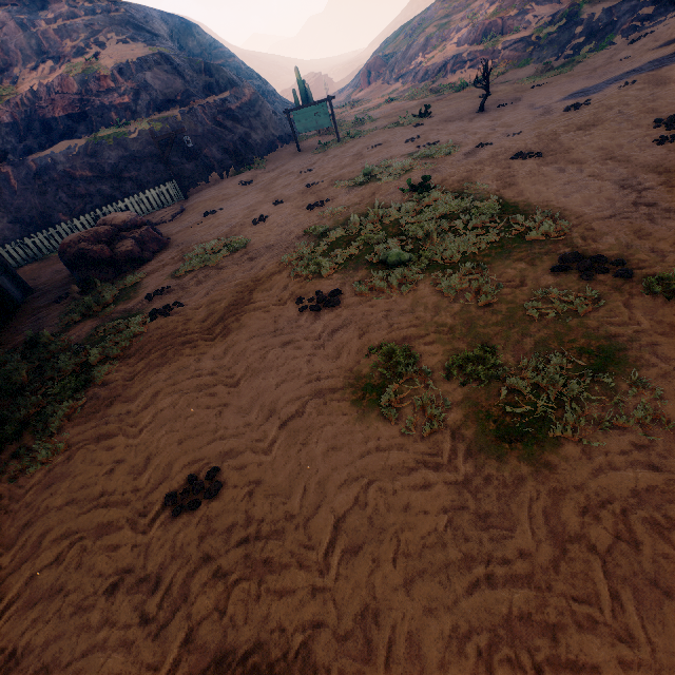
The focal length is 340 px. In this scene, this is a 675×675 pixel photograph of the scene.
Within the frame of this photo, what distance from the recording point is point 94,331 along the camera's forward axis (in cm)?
732

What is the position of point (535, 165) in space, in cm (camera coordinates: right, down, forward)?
(489, -427, 835)

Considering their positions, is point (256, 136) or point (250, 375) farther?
point (256, 136)

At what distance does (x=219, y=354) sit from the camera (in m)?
5.55

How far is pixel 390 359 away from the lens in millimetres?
4473

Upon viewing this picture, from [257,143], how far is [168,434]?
2255cm

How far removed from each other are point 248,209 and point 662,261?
1160cm

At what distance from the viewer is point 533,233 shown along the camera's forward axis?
583 centimetres

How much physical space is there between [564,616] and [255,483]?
2.73m

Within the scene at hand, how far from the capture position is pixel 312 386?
446cm

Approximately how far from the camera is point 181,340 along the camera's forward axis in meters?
6.11

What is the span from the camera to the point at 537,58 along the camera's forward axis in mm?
20500

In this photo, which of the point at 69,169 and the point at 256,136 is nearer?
the point at 69,169

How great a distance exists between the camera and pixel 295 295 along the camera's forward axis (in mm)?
6477

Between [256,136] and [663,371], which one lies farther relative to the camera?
[256,136]

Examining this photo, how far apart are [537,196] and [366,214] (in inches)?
151

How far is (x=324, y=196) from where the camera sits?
36.5ft

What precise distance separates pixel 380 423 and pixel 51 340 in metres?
7.72

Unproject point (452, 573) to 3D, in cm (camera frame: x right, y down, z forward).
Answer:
(86, 176, 252)

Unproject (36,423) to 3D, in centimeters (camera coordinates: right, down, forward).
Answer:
(-469, 134, 525)

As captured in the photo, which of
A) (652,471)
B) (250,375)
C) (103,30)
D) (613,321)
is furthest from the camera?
(103,30)

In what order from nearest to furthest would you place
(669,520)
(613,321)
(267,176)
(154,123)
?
(669,520)
(613,321)
(267,176)
(154,123)

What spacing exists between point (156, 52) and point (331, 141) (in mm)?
13652
